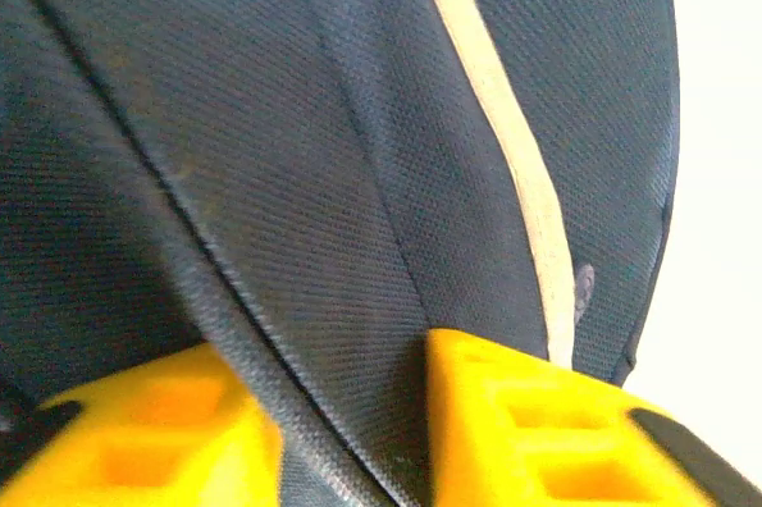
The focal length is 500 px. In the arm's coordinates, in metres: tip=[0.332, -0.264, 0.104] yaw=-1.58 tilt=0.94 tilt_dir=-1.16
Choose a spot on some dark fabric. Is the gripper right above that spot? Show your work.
Dark fabric: at (587, 74)
Going straight down, the gripper lands at: (355, 353)
Gap right in the picture ~ 0.046 m
Gap up in the picture ~ 0.053 m
Picture right, in the arm's axes = (cos(yaw), sin(yaw)) = (cos(-1.58), sin(-1.58)) = (-0.009, -1.000)
Picture up, in the arm's axes = (-sin(yaw), cos(yaw)) = (1.000, -0.009)
Move = gap right * picture right + gap up * picture up = 0.046 * (-0.009, -1.000) + 0.053 * (1.000, -0.009) = (0.053, -0.046) m
Goal = tip + move = (0.332, -0.264) + (0.053, -0.046) = (0.385, -0.310) m
Length of the move = sqrt(0.053**2 + (-0.046)**2) = 0.070 m
Lined up (within 0.02 m)? 0.070 >= 0.02, so no
